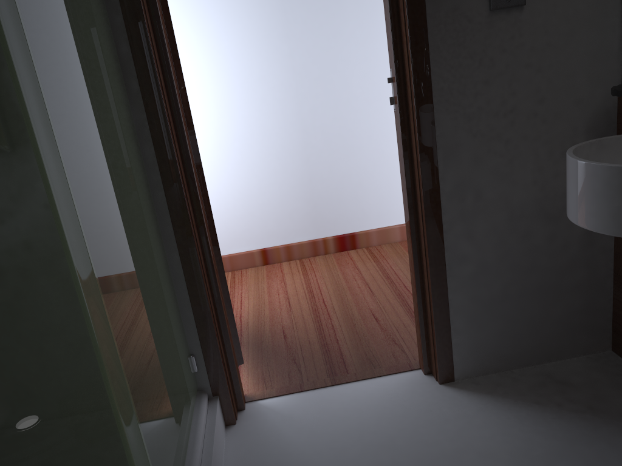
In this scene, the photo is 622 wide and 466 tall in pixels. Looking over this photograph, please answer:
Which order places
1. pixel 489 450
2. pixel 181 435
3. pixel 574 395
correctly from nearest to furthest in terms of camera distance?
pixel 181 435 < pixel 489 450 < pixel 574 395

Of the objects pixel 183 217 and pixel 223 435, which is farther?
pixel 223 435

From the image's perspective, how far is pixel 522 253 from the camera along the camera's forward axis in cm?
186

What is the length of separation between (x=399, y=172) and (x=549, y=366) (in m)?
1.67

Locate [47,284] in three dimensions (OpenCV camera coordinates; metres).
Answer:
(-0.46, 0.09, 0.94)

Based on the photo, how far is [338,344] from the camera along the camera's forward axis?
234 centimetres

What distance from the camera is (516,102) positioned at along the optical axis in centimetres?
170

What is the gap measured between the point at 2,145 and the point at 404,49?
1.19 meters

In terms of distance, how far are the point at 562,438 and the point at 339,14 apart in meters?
2.43

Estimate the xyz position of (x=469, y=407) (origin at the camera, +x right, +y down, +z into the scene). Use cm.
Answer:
(54, 59, 182)

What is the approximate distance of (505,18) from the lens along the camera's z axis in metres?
1.62

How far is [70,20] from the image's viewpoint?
116 centimetres

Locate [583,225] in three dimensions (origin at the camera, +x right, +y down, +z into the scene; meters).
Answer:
(0.66, -0.02, 1.31)

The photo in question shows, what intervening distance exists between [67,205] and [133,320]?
41 centimetres

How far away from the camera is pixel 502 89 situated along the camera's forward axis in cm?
168

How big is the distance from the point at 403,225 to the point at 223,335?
183 centimetres

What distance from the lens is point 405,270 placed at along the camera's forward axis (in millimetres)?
3008

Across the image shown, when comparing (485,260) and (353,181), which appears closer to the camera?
(485,260)

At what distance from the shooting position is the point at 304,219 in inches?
133

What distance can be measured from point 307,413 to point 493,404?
2.10ft

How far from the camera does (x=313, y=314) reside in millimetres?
2658

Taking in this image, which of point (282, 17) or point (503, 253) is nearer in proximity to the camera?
point (503, 253)

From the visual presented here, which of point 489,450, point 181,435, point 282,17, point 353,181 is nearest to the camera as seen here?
point 181,435
